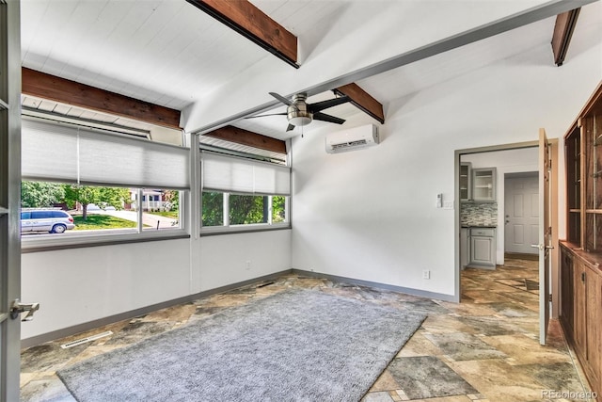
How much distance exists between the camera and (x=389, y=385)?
6.59 feet

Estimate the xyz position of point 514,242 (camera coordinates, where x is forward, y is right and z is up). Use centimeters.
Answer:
(690, 523, -101)

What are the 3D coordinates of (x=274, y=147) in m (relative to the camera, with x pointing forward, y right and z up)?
(5.27, -0.50, 1.00)

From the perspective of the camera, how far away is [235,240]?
447 centimetres

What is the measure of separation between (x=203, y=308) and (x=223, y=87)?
2.76m

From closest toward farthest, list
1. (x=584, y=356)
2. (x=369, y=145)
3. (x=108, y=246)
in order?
(x=584, y=356)
(x=108, y=246)
(x=369, y=145)

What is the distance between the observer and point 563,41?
9.10ft

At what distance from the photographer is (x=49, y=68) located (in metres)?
2.67

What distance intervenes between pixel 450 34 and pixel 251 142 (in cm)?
350

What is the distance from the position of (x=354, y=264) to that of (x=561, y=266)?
8.35 feet

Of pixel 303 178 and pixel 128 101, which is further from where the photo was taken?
pixel 303 178

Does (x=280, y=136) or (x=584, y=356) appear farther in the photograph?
(x=280, y=136)

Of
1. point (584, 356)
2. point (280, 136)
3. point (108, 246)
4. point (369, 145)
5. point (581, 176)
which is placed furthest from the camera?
point (280, 136)

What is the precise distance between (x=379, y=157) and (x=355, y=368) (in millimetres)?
3077

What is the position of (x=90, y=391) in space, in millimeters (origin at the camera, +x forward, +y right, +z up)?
(1955, -1456, -1316)

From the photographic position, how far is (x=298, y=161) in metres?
5.39

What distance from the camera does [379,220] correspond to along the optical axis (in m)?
4.42

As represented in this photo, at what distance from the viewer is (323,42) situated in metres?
2.53

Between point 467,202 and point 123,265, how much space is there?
6451 millimetres

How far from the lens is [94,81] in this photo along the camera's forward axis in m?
2.95

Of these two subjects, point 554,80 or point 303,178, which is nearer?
point 554,80

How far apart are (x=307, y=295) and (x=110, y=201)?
2.77 meters

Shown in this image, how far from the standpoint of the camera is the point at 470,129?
3664 millimetres
